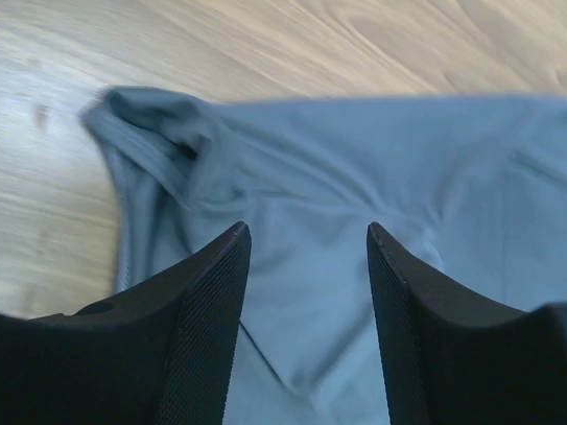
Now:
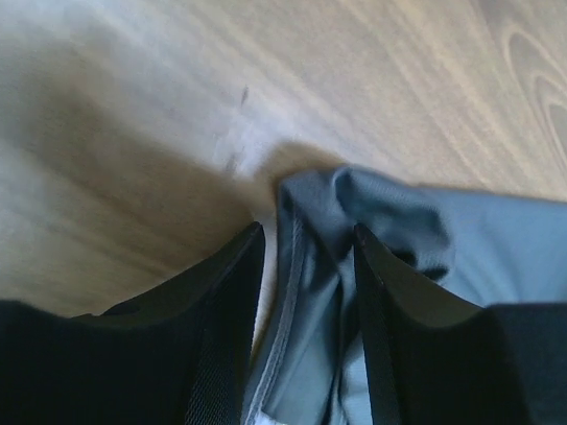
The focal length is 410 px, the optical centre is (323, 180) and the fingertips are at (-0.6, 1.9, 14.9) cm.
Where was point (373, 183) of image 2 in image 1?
[139, 95]
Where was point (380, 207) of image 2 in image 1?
[156, 112]
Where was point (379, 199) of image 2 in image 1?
[151, 106]
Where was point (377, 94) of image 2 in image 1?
[154, 41]
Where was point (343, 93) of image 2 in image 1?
[121, 46]
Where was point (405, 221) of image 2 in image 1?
[181, 118]
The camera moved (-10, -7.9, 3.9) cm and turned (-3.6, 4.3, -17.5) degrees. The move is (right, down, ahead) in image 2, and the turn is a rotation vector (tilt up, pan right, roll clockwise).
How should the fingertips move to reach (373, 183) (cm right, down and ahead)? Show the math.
Same point in image 1: (139, 95)
Lens distortion: small
Corrected for the turn = (139, 95) rotated by (3.6, -4.3, 17.5) degrees = (138, 5)
Parallax in x = 138 - 373 = -235 px
Pixels from centre = 138 - 323 = -185 px
Depth = (focal length · move right - pixels from centre · move ahead) / parallax = (410 · (-10) - (-185) · 3.9) / (-235) = (-4100 - (-721.5)) / (-235) = -3378.5 / (-235) = 14.4 cm
Right of the camera = (x - centre x) · depth / focal length = (373 - 323) · 14.4 / 410 = 1.8 cm
Down from the camera = (y - centre y) · depth / focal length = (183 - 180) · 14.4 / 410 = 0.1 cm
From the fingertips = (right, down, depth) - fingertips = (1.8, 0.1, 14.4) - (-0.6, 1.9, 14.9) = (2.4, -1.8, -0.5) cm
Would closing now pinch that exact spot? maybe
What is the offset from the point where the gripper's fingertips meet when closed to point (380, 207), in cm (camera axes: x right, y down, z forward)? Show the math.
Same point in image 1: (156, 112)
Lens distortion: small
Corrected for the turn = (156, 112) rotated by (3.6, -4.3, 17.5) degrees = (150, 28)
Parallax in x = 150 - 380 = -230 px
Pixels from centre = 150 - 323 = -173 px
Depth = (focal length · move right - pixels from centre · move ahead) / parallax = (410 · (-10) - (-173) · 3.9) / (-230) = (-4100 - (-674.7)) / (-230) = -3425.3 / (-230) = 14.9 cm
Right of the camera = (x - centre x) · depth / focal length = (380 - 323) · 14.9 / 410 = 2.1 cm
Down from the camera = (y - centre y) · depth / focal length = (207 - 180) · 14.9 / 410 = 1.0 cm
From the fingertips = (right, down, depth) - fingertips = (2.1, 1.0, 14.9) - (-0.6, 1.9, 14.9) = (2.7, -0.9, 0.0) cm
Would closing now pinch that exact spot? maybe
